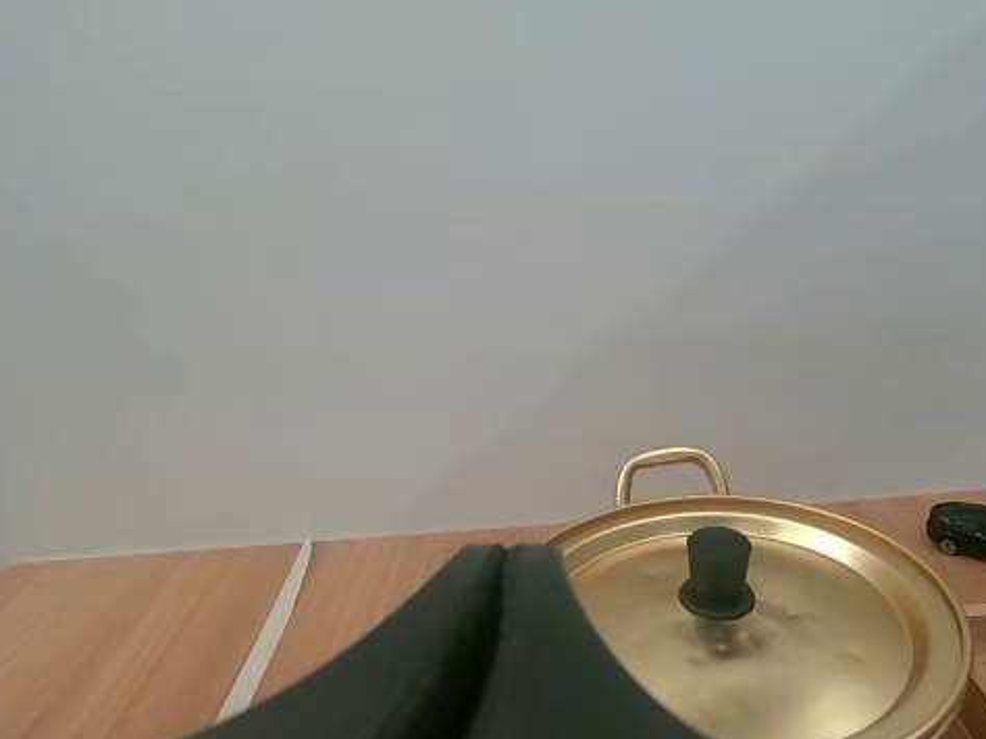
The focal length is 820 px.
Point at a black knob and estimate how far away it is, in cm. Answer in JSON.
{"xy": [714, 592], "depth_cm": 29.1}
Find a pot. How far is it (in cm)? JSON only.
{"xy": [787, 629], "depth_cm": 28.4}
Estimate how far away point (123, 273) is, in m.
0.449
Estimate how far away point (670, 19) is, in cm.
42.0
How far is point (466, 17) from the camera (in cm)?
41.3
